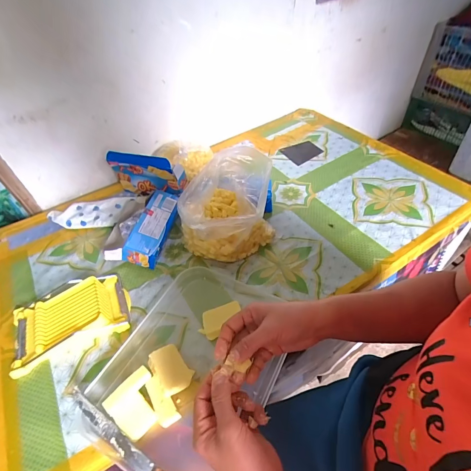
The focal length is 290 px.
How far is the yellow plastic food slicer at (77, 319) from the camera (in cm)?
52.2
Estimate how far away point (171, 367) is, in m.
0.434
